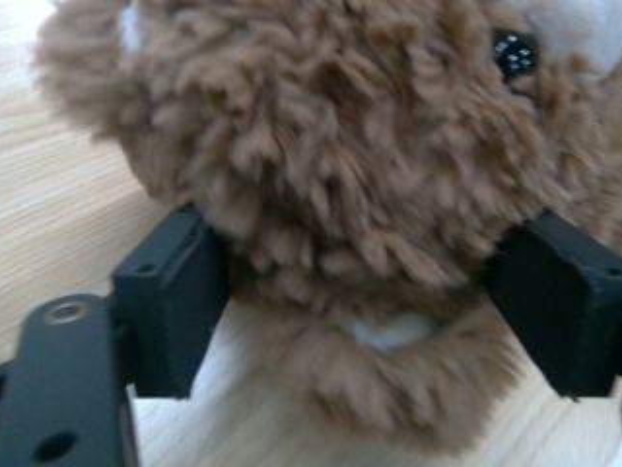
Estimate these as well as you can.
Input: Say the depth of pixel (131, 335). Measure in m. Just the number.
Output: 0.072
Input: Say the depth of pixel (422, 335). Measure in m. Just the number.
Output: 0.094
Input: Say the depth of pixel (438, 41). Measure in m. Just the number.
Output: 0.076
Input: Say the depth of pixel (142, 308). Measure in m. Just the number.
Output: 0.071
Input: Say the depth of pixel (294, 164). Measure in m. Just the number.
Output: 0.079
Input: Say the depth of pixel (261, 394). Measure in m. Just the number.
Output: 0.135
